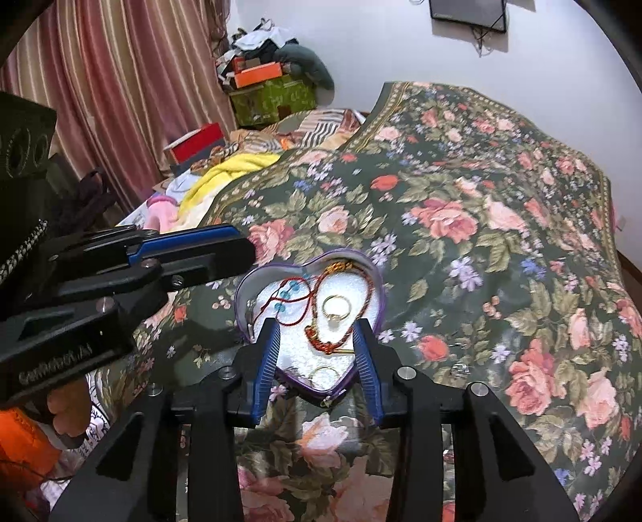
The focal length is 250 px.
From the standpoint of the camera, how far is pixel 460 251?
17.0cm

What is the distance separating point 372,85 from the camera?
1.221 metres

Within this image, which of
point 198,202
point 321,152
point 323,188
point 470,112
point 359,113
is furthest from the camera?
point 359,113

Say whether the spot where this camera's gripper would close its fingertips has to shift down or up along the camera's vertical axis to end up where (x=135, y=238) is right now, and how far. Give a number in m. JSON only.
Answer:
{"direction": "up", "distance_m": 0.050}

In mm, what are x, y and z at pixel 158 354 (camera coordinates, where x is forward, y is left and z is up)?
(171, 131, -76)

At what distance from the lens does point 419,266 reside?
18.0 cm

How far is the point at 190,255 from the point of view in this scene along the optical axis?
9.1 cm

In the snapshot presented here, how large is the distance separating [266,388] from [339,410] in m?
0.086

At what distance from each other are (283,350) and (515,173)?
479 mm

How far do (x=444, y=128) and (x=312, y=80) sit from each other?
1.275 m

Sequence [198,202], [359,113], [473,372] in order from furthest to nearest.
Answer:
[359,113] → [198,202] → [473,372]

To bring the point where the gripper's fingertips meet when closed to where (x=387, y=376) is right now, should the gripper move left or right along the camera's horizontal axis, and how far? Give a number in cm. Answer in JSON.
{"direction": "right", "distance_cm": 2.5}

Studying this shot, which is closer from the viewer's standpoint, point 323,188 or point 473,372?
point 473,372

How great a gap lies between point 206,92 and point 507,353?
1923 mm

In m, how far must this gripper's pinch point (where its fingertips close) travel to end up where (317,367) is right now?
0.023

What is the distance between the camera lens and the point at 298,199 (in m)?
0.269

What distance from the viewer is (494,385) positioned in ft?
0.405

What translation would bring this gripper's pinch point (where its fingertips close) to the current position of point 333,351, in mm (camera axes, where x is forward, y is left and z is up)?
(12, -11, -15)

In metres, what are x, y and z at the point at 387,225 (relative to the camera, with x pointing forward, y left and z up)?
(0.210, -0.066, 0.035)

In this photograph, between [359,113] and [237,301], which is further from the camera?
[359,113]

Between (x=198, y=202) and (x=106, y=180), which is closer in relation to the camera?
(x=198, y=202)

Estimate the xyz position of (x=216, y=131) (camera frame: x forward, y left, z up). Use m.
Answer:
(1.001, 0.463, 0.642)

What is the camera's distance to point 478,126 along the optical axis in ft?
1.506

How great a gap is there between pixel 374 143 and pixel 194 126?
1.524 meters

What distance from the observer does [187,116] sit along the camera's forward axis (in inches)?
52.27

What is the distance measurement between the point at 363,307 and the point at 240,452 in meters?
0.127

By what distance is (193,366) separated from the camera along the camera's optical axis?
158 millimetres
